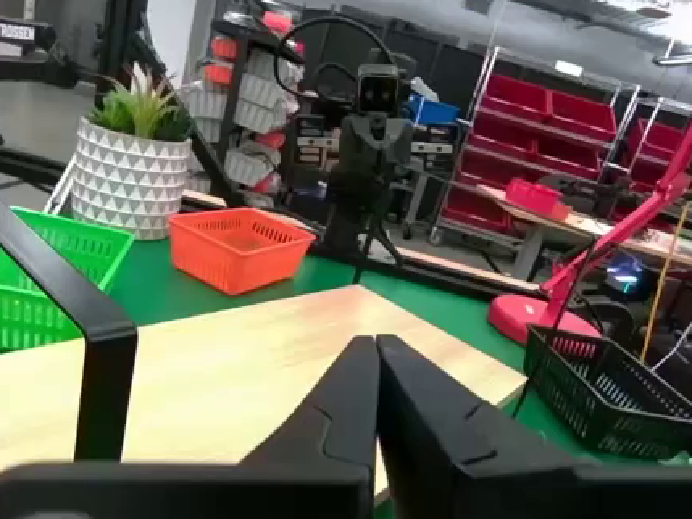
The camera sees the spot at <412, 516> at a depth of 7.7 centimetres.
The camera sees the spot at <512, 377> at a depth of 44.9 centimetres.
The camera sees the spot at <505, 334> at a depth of 66.3 centimetres.
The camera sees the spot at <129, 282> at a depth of 50.3 centimetres.
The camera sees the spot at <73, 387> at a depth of 28.6 centimetres.
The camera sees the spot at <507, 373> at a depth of 45.2 centimetres.
